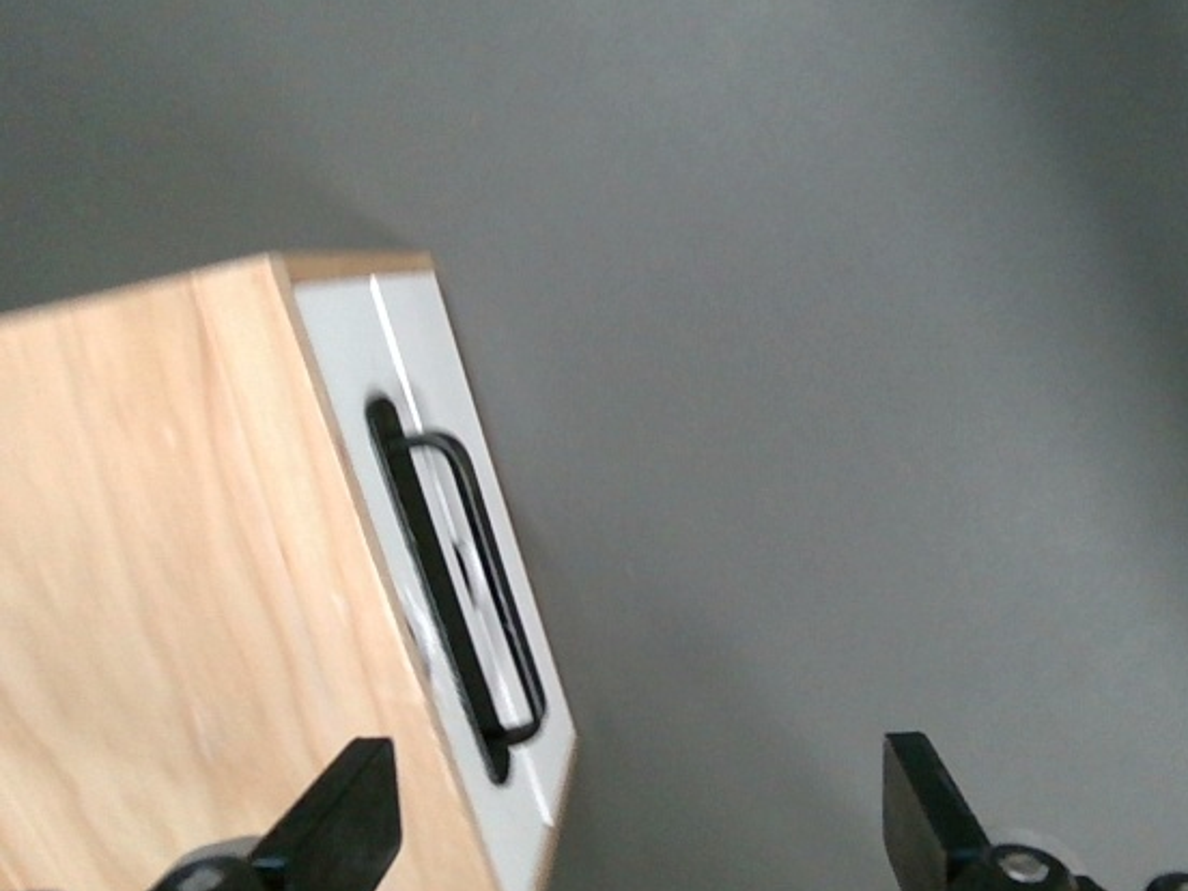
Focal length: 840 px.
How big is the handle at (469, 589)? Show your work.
Physical size ≈ 16.6 cm
Endpoints: (416, 434), (522, 744)
Size in pixels = sqrt((522 - 416)^2 + (744 - 434)^2) = 328 px
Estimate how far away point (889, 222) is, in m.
0.515
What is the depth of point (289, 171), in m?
0.503
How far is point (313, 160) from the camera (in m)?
0.502
